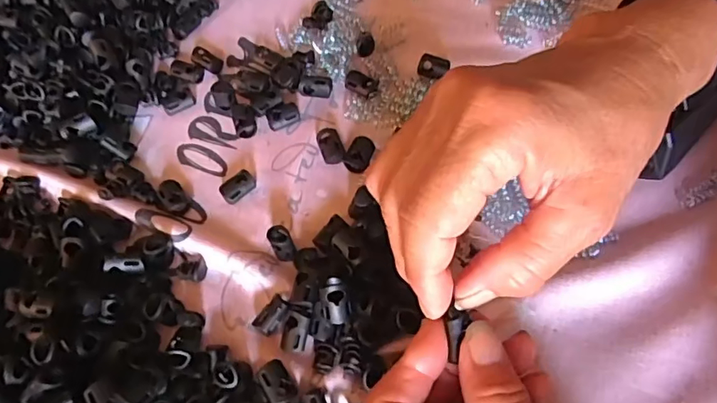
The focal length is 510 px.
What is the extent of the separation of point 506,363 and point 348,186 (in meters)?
0.14

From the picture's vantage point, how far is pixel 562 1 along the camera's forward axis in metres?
0.35

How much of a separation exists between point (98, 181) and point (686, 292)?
1.067 ft

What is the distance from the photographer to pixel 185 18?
1.144 ft

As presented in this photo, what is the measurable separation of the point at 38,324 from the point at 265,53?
0.20 meters

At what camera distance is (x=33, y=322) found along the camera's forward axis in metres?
0.24

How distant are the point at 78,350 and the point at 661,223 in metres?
0.30

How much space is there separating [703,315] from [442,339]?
145 millimetres

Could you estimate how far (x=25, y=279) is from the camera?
0.27 meters

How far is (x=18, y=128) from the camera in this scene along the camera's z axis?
1.029ft

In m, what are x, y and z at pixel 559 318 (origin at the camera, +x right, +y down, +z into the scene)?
(0.101, 0.059, 0.258)

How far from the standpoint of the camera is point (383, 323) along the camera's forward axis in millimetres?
245

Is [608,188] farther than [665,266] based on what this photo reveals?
No

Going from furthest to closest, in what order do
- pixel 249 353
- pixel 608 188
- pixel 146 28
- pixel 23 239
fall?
1. pixel 146 28
2. pixel 23 239
3. pixel 249 353
4. pixel 608 188

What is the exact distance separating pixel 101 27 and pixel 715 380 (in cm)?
39.6

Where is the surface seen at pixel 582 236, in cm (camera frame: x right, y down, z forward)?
(8.2, 1.3, 18.7)

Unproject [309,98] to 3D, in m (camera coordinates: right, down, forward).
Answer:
(-0.031, -0.065, 0.324)

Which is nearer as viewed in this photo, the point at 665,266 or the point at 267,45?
the point at 665,266

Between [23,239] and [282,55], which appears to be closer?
[23,239]

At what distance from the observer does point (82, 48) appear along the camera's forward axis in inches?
12.72

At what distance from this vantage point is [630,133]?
183 millimetres

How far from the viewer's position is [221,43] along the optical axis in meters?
0.35

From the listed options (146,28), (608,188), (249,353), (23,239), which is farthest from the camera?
(146,28)
